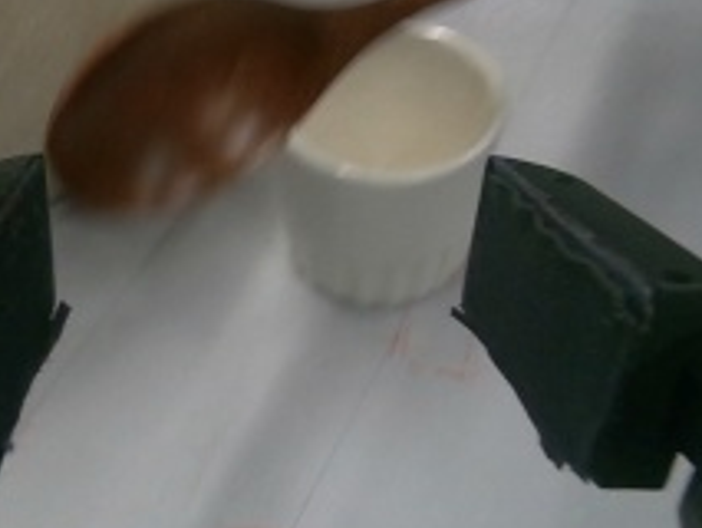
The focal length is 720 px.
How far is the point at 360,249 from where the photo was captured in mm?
215

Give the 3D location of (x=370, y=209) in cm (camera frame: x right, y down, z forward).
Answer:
(0.5, -1.5, 19.9)

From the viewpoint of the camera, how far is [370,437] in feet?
0.729

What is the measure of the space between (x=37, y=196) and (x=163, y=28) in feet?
0.214

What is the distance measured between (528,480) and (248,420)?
8.3cm

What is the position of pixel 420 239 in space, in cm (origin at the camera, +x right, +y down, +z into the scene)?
(1.9, -0.7, 21.2)

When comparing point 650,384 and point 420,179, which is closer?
point 650,384

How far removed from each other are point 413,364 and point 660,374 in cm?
15.3

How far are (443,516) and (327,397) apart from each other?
0.048 meters

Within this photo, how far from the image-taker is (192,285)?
0.251 m

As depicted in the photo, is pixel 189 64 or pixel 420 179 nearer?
pixel 189 64

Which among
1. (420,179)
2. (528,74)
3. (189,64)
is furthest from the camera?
(528,74)

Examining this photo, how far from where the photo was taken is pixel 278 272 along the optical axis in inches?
10.03

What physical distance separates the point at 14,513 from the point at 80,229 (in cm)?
10.8

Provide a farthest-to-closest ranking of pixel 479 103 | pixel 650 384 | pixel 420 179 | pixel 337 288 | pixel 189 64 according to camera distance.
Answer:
pixel 337 288 > pixel 479 103 > pixel 420 179 > pixel 189 64 > pixel 650 384

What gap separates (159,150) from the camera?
154 millimetres

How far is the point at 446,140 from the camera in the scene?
23.6 centimetres

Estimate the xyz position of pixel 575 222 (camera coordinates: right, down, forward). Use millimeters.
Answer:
(27, -5, 95)

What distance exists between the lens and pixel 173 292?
0.818 feet

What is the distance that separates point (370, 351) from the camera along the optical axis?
0.784 feet

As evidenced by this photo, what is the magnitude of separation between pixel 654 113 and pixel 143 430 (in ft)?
0.734

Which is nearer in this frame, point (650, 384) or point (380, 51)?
point (650, 384)

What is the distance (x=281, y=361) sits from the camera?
23.6 cm
